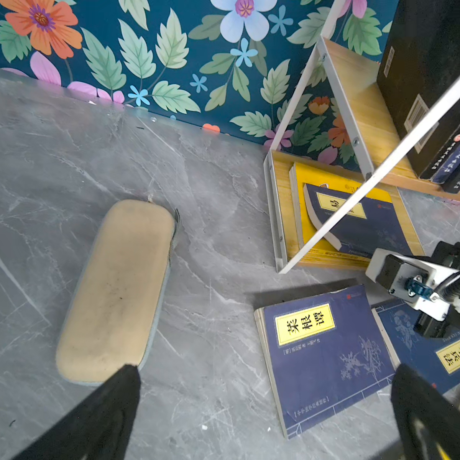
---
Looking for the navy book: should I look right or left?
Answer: right
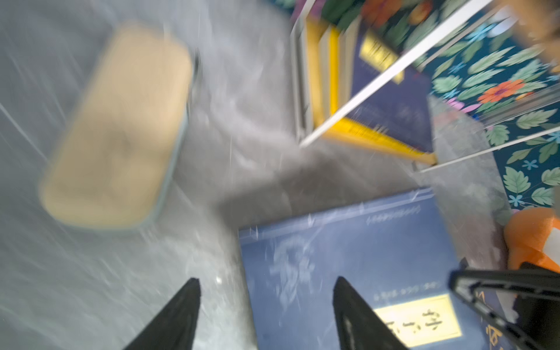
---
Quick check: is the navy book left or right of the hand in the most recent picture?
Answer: right
